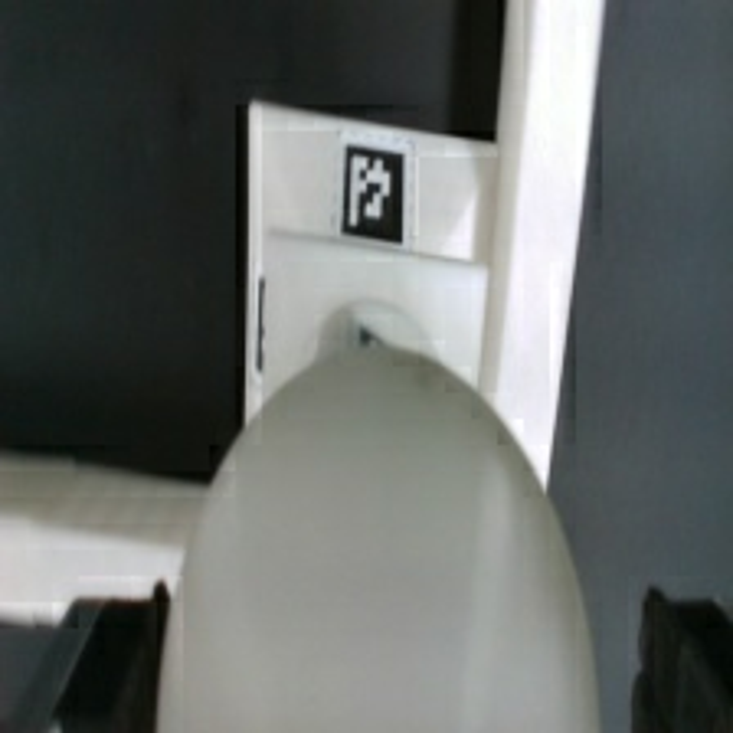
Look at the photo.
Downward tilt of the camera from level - 73 degrees
